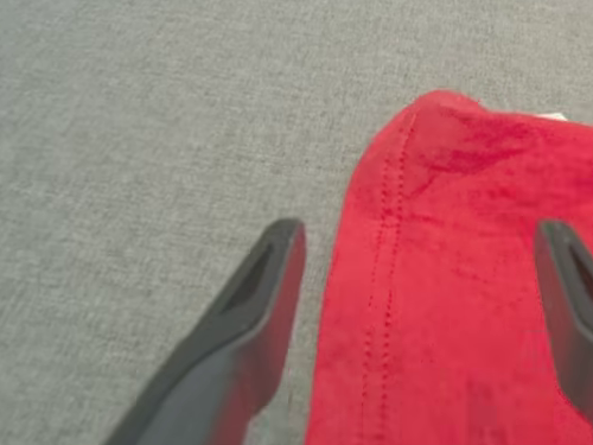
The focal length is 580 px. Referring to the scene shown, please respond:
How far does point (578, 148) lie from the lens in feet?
0.539

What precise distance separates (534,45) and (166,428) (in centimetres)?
21.7

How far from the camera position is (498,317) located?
14.4 centimetres

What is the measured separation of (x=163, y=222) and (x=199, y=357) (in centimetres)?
9.9

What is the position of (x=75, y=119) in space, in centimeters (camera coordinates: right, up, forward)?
(-7.1, 3.5, 20.5)

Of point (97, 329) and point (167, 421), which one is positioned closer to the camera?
point (167, 421)

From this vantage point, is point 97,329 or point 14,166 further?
point 14,166

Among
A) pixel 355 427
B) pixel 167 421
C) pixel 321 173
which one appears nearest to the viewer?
pixel 167 421

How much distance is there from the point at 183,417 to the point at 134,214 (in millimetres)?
111

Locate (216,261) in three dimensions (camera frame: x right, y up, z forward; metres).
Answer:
(-0.021, -0.010, 0.164)

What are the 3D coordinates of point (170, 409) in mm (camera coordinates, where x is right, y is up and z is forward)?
(-15, -23, 74)

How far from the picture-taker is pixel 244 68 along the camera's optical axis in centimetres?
22.0

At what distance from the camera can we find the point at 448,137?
6.74 inches

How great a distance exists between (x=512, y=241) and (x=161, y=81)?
136 millimetres

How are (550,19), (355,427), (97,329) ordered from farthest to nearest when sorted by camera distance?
(550,19) > (97,329) > (355,427)

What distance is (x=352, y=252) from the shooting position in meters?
0.160

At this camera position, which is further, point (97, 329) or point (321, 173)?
point (321, 173)

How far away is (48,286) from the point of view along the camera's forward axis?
0.163m

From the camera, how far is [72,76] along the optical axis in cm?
22.0

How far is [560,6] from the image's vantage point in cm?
25.0

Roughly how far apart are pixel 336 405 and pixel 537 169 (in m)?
0.090

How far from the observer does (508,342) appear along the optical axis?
140mm

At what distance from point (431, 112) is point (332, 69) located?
0.184 feet
